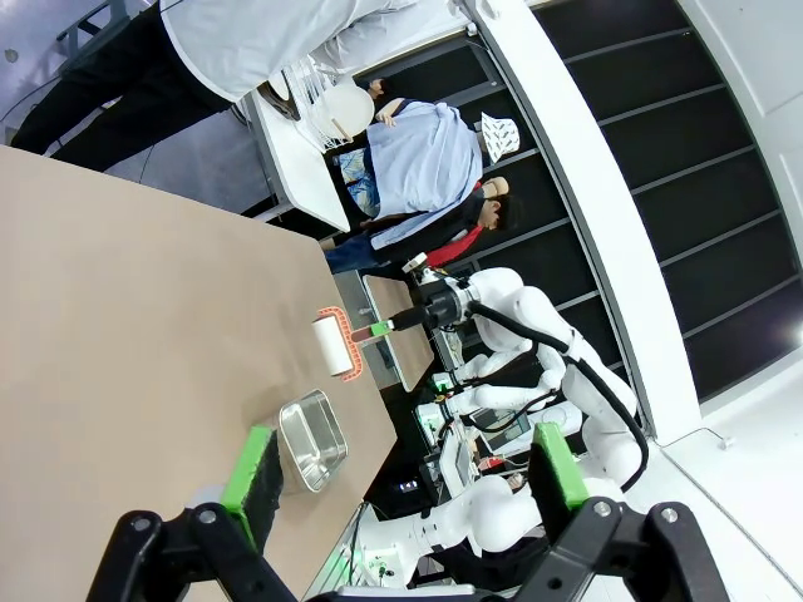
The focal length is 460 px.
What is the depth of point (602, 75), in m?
3.819
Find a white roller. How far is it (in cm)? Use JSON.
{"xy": [328, 331], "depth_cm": 78.2}
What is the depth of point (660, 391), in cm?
385.8
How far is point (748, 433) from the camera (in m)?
3.197
